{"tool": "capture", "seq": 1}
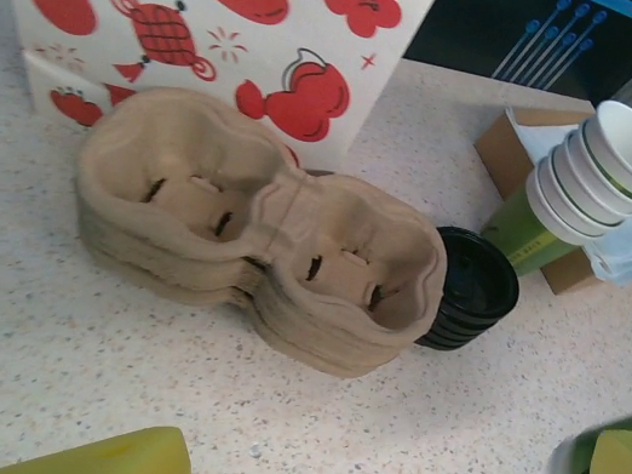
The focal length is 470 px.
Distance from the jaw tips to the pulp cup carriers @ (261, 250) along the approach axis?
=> 166 millimeters.
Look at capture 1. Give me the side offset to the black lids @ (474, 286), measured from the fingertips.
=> 70 millimeters to the right.
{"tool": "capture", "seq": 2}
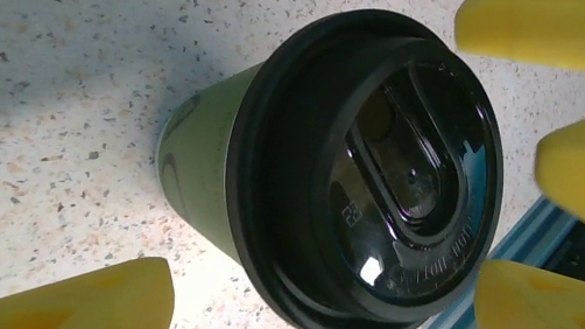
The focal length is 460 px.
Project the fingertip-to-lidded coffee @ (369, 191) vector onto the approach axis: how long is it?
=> 21 millimeters.
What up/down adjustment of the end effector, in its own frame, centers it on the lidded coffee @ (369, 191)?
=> 7 millimeters up.
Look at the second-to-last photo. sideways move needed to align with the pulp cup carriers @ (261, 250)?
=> 70 millimeters to the left.
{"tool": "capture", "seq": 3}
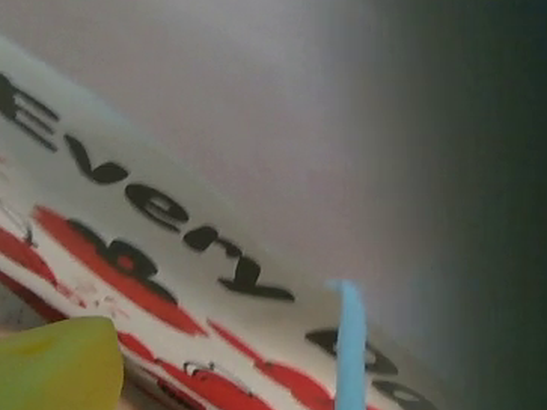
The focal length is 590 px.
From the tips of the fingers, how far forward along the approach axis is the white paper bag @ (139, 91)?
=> 258 millimeters.
